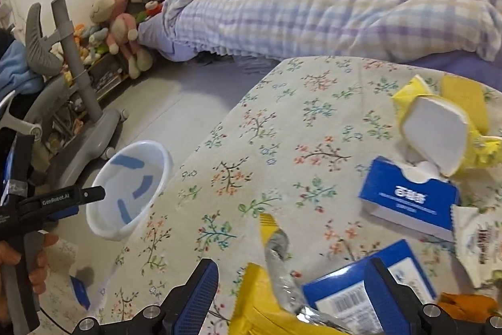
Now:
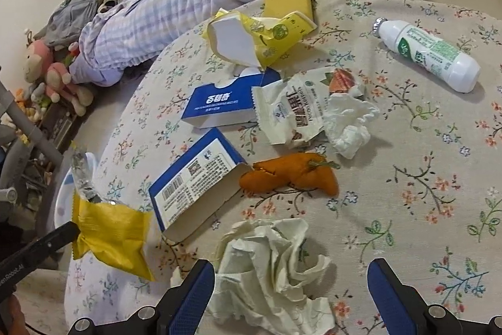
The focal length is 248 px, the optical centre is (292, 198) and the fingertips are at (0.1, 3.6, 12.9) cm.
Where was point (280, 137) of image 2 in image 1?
[476, 277]
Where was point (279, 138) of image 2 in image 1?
[476, 279]
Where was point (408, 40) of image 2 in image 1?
out of view
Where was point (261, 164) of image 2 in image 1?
[454, 298]
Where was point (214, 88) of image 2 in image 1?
[402, 176]
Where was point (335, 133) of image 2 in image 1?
out of view
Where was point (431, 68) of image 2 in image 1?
out of view
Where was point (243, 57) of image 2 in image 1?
[432, 152]
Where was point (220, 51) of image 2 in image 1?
[405, 129]
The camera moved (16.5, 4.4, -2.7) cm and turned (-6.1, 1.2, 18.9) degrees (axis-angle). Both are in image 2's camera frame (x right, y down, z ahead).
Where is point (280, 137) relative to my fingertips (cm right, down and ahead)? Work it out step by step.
Match in image 1: (476, 277)
Lens distortion: too large to triangulate
Depth ≈ 18.6 cm
Right of the camera = (x - centre x) · depth / focal length = (280 - 292) · 18.6 / 248 = -0.9 cm
Down from the camera = (y - centre y) · depth / focal length = (137 - 198) · 18.6 / 248 = -4.6 cm
Offset = (right, down, depth) - fingertips = (-0.9, -4.6, 18.6) - (0.1, 3.6, 12.9) = (-1.0, -8.2, 5.7) cm
If I closed now, would that point be between the fingertips? no
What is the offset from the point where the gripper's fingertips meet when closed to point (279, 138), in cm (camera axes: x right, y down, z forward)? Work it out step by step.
Match in image 1: (476, 279)
Lens distortion: too large to triangulate
Depth ≈ 18.5 cm
Right of the camera = (x - centre x) · depth / focal length = (279 - 292) · 18.5 / 248 = -1.0 cm
Down from the camera = (y - centre y) · depth / focal length = (138 - 198) · 18.5 / 248 = -4.5 cm
Offset = (right, down, depth) - fingertips = (-1.0, -4.5, 18.5) - (0.1, 3.6, 12.9) = (-1.1, -8.1, 5.6) cm
If I closed now, would that point be between the fingertips? no
